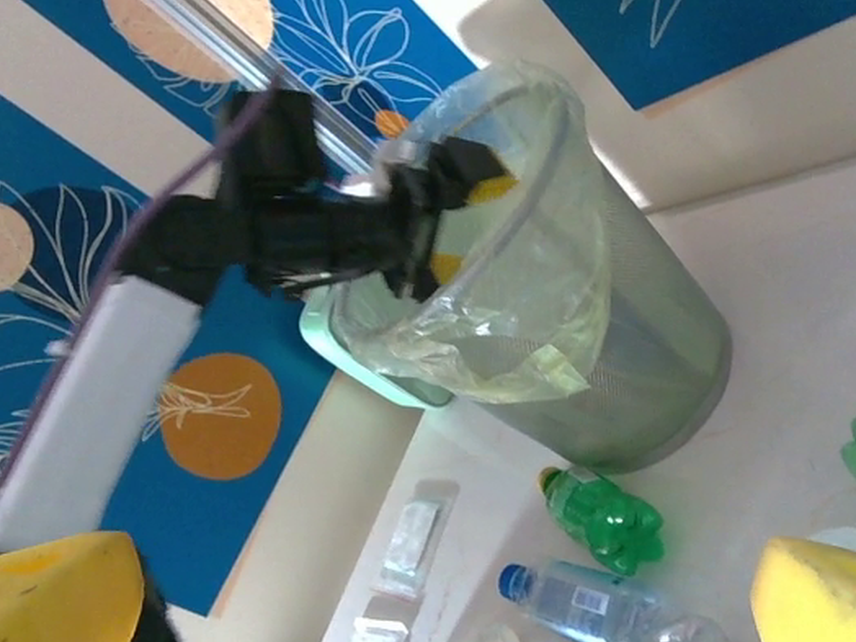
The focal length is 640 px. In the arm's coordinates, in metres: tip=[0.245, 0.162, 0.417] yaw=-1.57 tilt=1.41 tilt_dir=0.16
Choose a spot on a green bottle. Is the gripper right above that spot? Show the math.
Green bottle: at (613, 523)
Where the gripper would land: below the picture
Gap right in the picture ≈ -0.150 m
Gap up in the picture ≈ 0.244 m
Picture right, in the arm's axes = (cos(yaw), sin(yaw)) = (cos(-1.57), sin(-1.57)) = (0.001, -1.000)
Picture up, in the arm's axes = (-sin(yaw), cos(yaw)) = (1.000, 0.001)
Move = gap right · picture right + gap up · picture up = -0.150 · (0.001, -1.000) + 0.244 · (1.000, 0.001) = (0.244, 0.150) m
New position = tip + move = (0.245, 0.162) + (0.244, 0.150) = (0.489, 0.312) m
Distance to move = √(0.244² + 0.150²) = 0.286 m
Lined up (within 0.02 m)? 0.286 ≥ 0.02, so no
